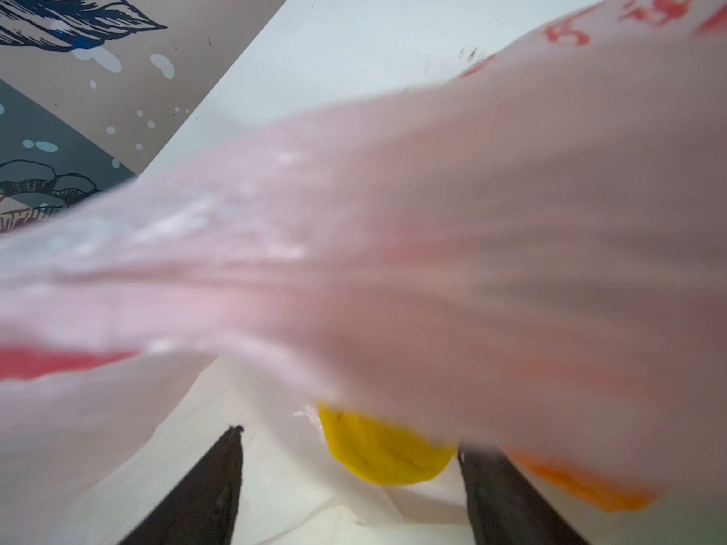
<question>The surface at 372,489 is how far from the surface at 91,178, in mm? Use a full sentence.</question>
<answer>The estimated distance from the surface at 372,489 to the surface at 91,178 is 412 millimeters.</answer>
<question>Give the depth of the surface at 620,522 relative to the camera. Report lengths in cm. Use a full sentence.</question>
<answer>Along the camera's viewing axis, the surface at 620,522 is 14.7 centimeters out.</answer>
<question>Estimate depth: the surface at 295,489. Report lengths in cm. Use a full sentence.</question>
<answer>The depth of the surface at 295,489 is 18.5 centimeters.</answer>
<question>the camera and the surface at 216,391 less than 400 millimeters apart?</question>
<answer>yes</answer>
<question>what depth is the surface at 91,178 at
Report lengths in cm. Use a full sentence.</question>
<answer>From the viewpoint of this photo, the surface at 91,178 is 33.4 centimeters away.</answer>
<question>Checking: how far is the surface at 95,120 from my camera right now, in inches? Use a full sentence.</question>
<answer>Seen from the camera, the surface at 95,120 lies at a depth of 12.4 inches.</answer>
